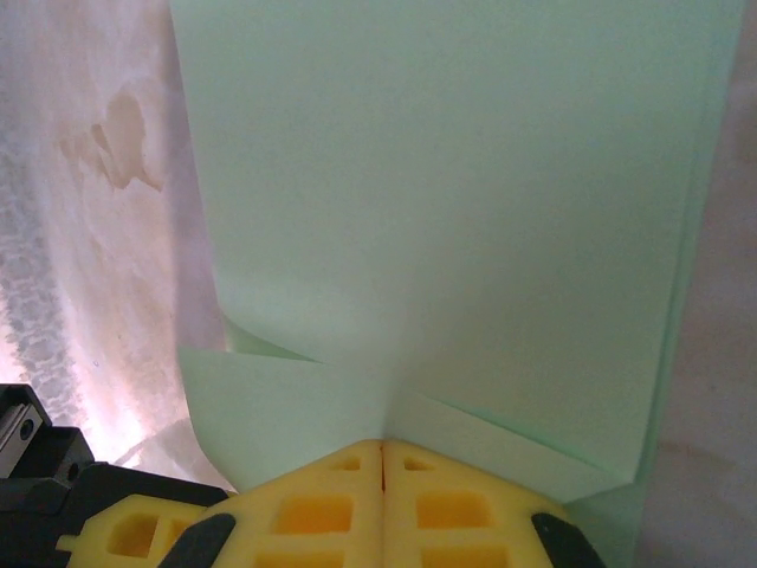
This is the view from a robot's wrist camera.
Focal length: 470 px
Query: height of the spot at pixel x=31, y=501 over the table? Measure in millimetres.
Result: 48mm.
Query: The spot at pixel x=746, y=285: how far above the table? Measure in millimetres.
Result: 0mm.
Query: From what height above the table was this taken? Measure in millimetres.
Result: 58mm.
